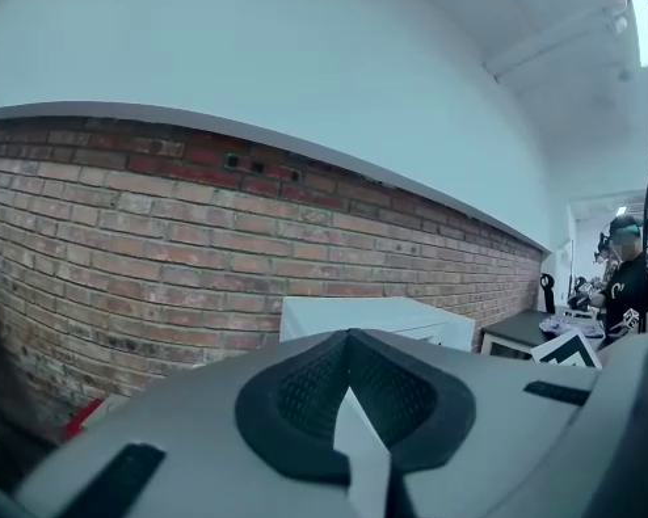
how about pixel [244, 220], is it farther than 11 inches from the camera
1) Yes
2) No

1

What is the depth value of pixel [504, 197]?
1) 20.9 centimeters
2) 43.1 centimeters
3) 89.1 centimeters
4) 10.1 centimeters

3

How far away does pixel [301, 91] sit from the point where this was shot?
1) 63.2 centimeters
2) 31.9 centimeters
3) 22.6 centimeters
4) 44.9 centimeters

4

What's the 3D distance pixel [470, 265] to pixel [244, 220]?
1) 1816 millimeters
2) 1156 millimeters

2

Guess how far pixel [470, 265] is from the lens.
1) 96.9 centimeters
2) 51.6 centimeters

1

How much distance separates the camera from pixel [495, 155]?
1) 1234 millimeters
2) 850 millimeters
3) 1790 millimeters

2

